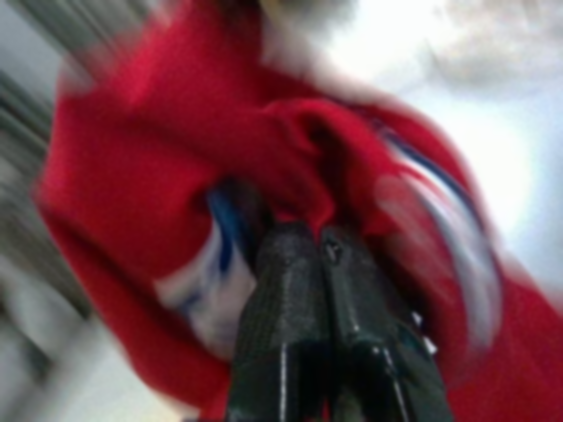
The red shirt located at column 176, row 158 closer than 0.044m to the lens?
no
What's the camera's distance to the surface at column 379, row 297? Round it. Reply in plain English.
The surface at column 379, row 297 sits about 0.06m away.
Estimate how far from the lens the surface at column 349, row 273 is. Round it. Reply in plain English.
Maybe 0.07m.
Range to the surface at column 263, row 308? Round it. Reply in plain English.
0.06m from the camera.
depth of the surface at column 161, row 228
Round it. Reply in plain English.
Somewhere near 0.08m.
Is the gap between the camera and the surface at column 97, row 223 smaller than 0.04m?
no
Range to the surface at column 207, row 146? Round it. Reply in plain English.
It's about 0.08m away.
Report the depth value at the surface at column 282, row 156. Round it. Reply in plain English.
The depth is 0.09m.
